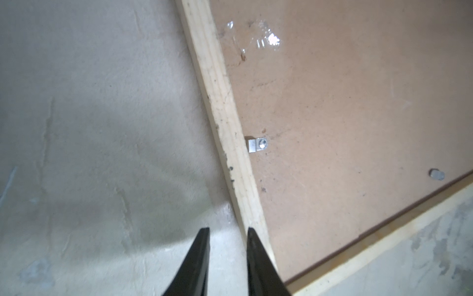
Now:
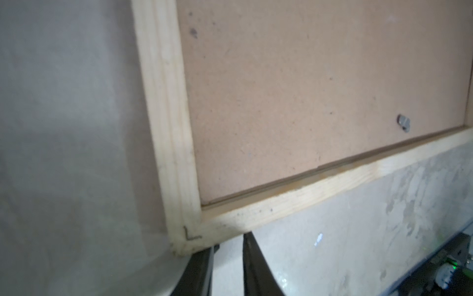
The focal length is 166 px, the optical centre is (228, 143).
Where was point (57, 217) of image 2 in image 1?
[151, 239]
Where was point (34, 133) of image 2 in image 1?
[142, 188]
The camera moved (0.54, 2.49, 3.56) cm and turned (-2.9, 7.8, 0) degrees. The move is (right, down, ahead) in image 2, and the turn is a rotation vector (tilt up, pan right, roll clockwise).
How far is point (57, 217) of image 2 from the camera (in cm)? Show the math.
In image 1: (151, 239)
Lens distortion: small, but non-square pixels can throw off triangulation
Depth by eye ≈ 6.9 cm
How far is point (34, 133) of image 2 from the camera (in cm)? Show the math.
In image 1: (142, 188)
Lens distortion: small
Corrected for the turn = (142, 188) rotated by (2.9, -7.8, 0) degrees = (112, 183)
Disparity in x = 112 - 34 = 78 px
Pixels from centre = 112 - 228 = -116 px
Depth = (focal length · move right - pixels from centre · move ahead) / disparity = (166 · 0.54 - (-116) · 3.56) / 78 = (89.64 - (-412.96)) / 78 = 502.6 / 78 = 6.4 cm
